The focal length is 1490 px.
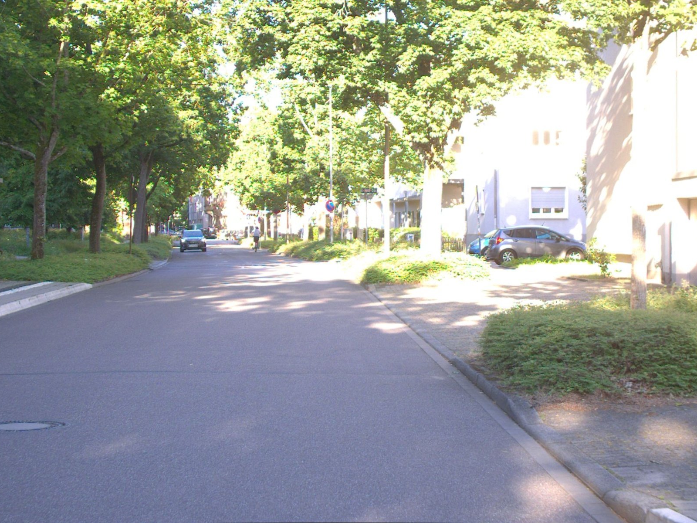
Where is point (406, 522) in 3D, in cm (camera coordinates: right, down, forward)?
(33, 147, 846)

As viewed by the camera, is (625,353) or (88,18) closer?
(625,353)

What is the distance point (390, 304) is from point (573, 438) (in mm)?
17891

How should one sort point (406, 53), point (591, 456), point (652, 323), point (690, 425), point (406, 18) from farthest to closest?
point (406, 53) > point (406, 18) > point (652, 323) > point (690, 425) > point (591, 456)

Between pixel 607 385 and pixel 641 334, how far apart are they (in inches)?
28.7

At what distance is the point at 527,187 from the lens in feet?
230

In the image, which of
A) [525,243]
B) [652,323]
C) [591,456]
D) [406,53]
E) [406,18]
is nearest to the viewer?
[591,456]

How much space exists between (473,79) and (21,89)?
12562 millimetres

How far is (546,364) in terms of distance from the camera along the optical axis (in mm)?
13427

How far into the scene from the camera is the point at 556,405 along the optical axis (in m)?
12.6

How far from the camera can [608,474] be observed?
9819 mm

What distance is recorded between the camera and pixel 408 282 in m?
36.4

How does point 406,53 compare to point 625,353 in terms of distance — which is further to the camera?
point 406,53

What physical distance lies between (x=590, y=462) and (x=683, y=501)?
149 centimetres

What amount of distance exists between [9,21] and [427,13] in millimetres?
11398

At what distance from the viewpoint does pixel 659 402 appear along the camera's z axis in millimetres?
12602

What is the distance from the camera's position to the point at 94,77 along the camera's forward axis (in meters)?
42.7

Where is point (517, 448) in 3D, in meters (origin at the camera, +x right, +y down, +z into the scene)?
(1.28, 1.40, 11.31)

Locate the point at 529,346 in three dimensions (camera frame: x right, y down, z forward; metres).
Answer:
(1.68, 0.79, 13.89)

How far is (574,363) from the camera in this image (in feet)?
42.4

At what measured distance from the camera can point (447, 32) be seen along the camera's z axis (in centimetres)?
3437

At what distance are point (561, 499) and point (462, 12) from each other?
2703cm

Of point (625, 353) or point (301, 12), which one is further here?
point (301, 12)
